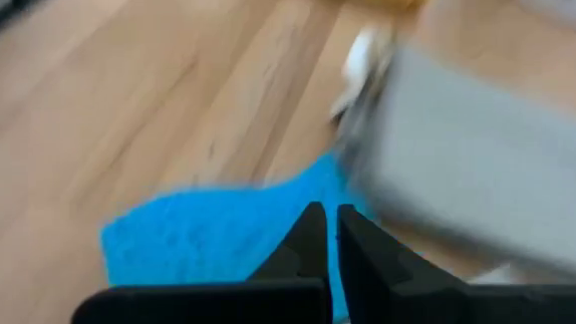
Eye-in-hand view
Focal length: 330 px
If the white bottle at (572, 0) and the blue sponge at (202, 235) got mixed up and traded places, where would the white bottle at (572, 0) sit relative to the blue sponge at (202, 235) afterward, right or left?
left
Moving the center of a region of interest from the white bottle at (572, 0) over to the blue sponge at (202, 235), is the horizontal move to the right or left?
left
